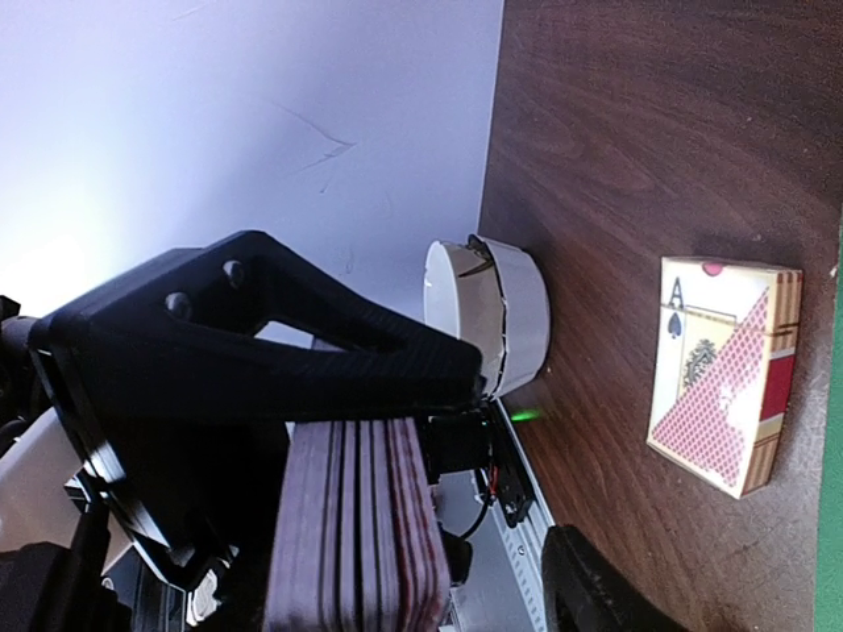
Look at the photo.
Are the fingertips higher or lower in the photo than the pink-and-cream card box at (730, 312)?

lower

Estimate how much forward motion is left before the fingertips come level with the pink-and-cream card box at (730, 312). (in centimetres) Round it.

7 cm

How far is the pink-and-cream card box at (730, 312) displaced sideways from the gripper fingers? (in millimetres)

right: 114 mm

